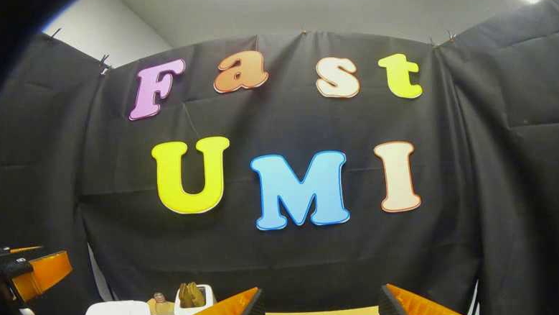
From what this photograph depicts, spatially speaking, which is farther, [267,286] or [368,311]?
[267,286]

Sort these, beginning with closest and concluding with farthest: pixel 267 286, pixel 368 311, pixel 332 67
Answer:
pixel 368 311 → pixel 267 286 → pixel 332 67

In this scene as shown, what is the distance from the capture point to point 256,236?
2.678 ft

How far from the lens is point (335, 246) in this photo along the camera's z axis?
78.4 centimetres

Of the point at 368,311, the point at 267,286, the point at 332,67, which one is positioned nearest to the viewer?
the point at 368,311

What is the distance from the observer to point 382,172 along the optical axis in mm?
834

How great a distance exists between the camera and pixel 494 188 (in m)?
0.595

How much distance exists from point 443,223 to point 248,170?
2.726 ft

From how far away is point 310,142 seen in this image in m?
0.874

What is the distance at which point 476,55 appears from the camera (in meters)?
0.702

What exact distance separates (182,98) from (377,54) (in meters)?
0.932

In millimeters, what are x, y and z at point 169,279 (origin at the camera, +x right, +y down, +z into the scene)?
(-509, 559, 801)

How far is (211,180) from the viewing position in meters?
0.859

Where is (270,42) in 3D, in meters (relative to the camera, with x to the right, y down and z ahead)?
(-0.070, -0.642, 1.010)

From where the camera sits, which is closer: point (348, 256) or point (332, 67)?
point (348, 256)

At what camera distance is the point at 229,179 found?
86.6 cm

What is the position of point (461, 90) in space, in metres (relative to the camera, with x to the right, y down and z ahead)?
(0.840, -0.423, 0.828)

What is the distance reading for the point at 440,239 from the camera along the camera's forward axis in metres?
0.735

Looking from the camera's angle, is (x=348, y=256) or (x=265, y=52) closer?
(x=348, y=256)

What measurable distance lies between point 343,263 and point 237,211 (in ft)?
1.503

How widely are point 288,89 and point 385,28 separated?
87.5 cm

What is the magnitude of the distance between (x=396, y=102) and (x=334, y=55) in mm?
376

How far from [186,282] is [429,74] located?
1.583 metres
